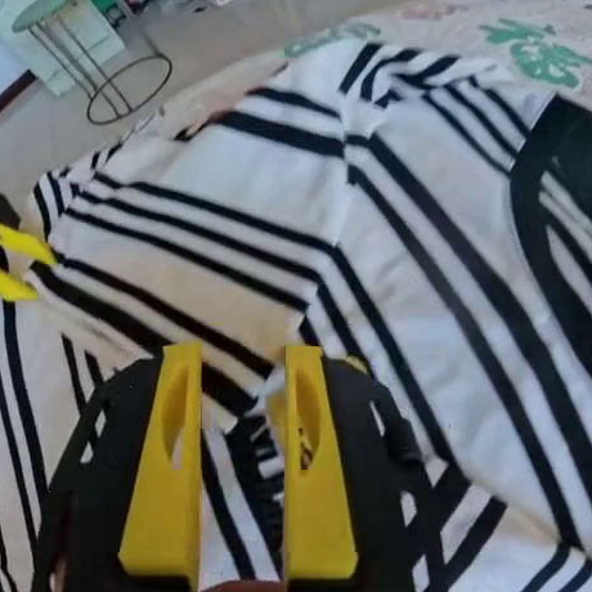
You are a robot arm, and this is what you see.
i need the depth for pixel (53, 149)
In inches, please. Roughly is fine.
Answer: I'd estimate 47 inches.
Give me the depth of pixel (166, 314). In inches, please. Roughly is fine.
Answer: 8 inches or so.
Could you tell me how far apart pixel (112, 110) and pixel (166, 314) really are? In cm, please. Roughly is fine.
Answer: Just about 135 centimetres.
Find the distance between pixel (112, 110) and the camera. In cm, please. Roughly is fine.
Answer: The camera is 117 centimetres from pixel (112, 110).
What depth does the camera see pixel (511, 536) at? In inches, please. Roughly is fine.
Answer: Roughly 5 inches.
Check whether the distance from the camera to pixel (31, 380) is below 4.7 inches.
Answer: no
